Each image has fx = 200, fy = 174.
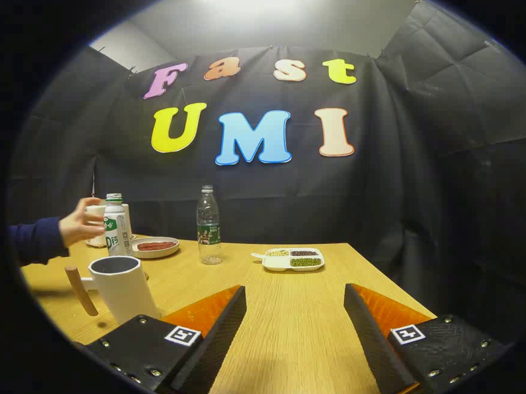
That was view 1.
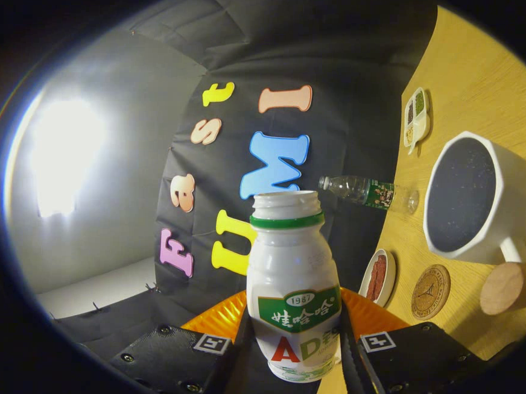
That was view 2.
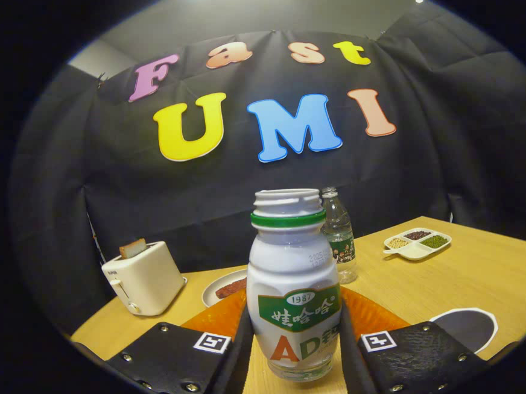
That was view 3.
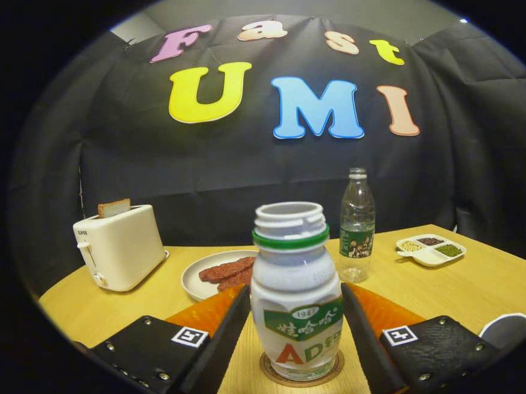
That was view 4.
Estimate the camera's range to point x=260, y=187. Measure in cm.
65.6 cm
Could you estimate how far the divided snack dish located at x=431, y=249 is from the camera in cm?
29.3 cm
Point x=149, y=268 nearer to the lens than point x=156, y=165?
yes
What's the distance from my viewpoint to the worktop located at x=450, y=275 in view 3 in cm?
20.7 cm
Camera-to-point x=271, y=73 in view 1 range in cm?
91.0 cm
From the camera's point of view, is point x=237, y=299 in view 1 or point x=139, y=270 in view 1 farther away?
point x=139, y=270 in view 1
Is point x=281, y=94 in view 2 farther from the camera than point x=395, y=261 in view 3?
yes
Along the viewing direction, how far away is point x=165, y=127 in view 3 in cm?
72.3 cm
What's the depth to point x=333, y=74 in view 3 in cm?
73.2 cm
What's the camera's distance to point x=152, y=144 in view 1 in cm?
92.4 cm
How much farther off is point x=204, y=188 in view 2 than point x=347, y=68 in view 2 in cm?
35.1 cm
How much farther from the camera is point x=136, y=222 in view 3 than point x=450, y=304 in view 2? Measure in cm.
61.7 cm
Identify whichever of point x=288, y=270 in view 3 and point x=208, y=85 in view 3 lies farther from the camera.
point x=208, y=85 in view 3
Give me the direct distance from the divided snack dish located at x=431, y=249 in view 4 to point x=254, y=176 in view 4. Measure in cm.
56.2 cm
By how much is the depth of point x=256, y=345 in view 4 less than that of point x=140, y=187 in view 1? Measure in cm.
75.5 cm
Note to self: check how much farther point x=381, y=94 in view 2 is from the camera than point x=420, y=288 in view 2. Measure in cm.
50.5 cm
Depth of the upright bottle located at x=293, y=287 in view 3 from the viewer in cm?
8.2 cm
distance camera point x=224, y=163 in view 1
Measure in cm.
89.3 cm
